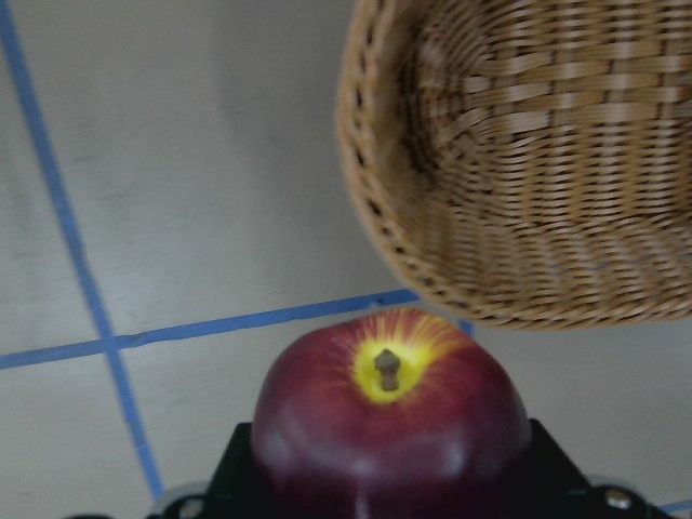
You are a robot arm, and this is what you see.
Operator: Tell me the distance from the viewpoint to the spot at pixel (487, 45).
1. 630 mm
2. 278 mm
3. 418 mm
Robot: 2. 278 mm
Operator: Range to the spot at pixel (197, 243)?
1. 310 mm
2. 143 mm
Robot: 1. 310 mm
Operator: Would you say the spot at pixel (112, 334) lies more than 500 mm from where the camera is?
1. Yes
2. No
Robot: 2. No
Operator: Which is farther out, the spot at pixel (604, 491) or the spot at pixel (568, 79)?
1. the spot at pixel (568, 79)
2. the spot at pixel (604, 491)
Robot: 1. the spot at pixel (568, 79)
Operator: Roughly how far is the spot at pixel (563, 21) from the spot at pixel (604, 491) in the actual scene?
1. 255 mm
2. 377 mm
Robot: 1. 255 mm
Operator: What is the distance between the camera and the spot at pixel (563, 21)?
1. 276 mm
2. 721 mm
3. 170 mm
4. 446 mm
Robot: 1. 276 mm
